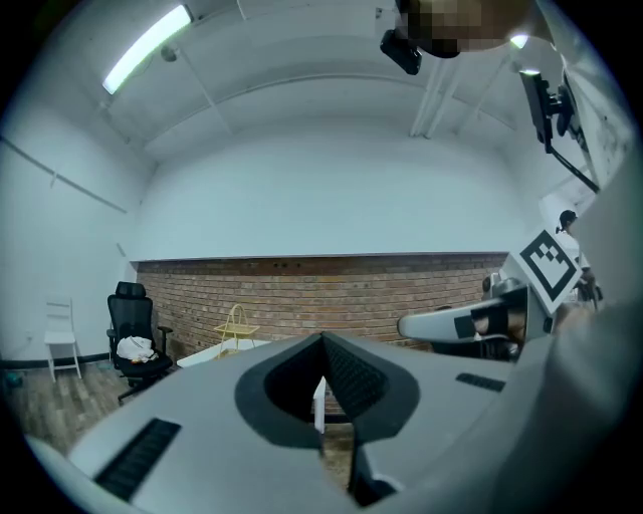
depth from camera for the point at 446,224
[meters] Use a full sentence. The camera is separated from the point at 446,224 by 1.081 m.
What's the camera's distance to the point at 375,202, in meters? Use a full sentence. The distance between the lens and the point at 375,202 is 1.156 m.
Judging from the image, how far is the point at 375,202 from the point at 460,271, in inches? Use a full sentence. The distance separating the point at 375,202 and the point at 460,271 is roughly 41.0 in.
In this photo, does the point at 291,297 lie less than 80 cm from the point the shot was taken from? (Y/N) N
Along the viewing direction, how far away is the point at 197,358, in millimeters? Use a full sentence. From where the picture was taken, the point at 197,358 is about 623 mm away.
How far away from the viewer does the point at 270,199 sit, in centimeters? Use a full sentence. In this image, the depth of the point at 270,199 is roughly 122.0 cm.
